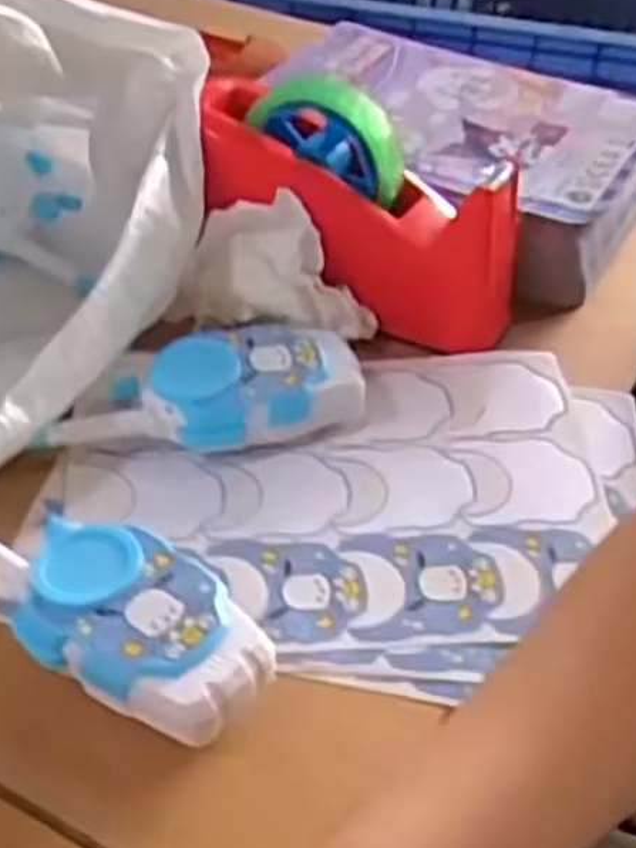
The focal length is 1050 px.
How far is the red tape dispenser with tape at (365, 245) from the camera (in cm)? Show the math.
Edges: (202, 161), (514, 271)
Physical size ~ 17.9 cm
Apparent size = sqrt((514 - 202)**2 + (271 - 161)**2) = 331 px
Distance = focal length * physical size / apparent size = 1050 * 17.9 / 331 = 56.8 cm
